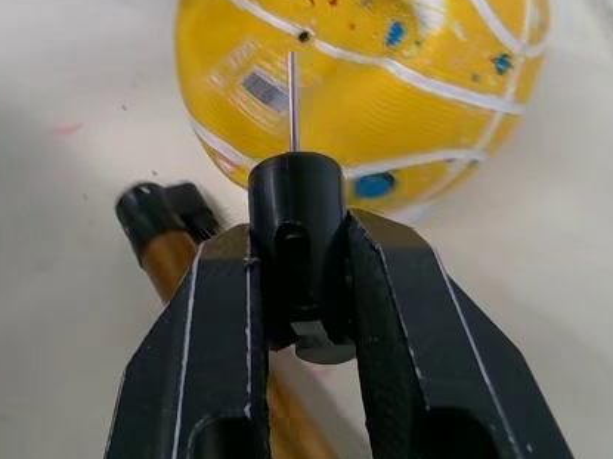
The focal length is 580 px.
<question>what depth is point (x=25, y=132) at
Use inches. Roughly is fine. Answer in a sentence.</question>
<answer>Point (x=25, y=132) has a depth from the camera of 13 inches.</answer>
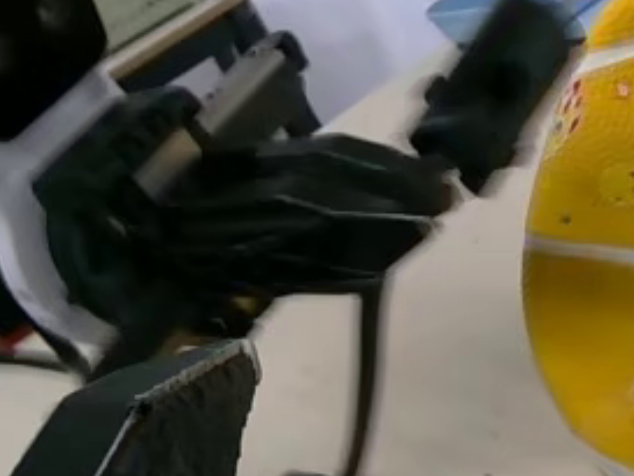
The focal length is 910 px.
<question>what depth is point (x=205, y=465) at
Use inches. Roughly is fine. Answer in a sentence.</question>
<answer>Point (x=205, y=465) has a depth from the camera of 4 inches.</answer>
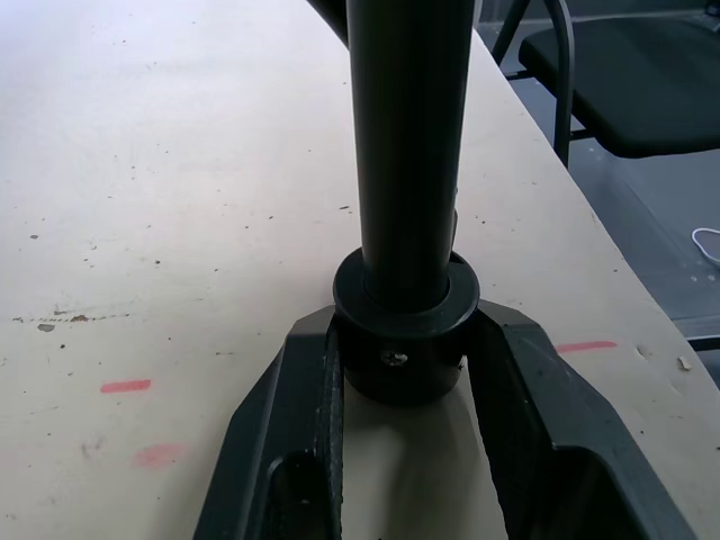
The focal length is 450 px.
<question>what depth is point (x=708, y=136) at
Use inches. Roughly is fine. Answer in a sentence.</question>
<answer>Point (x=708, y=136) has a depth from the camera of 29 inches.</answer>
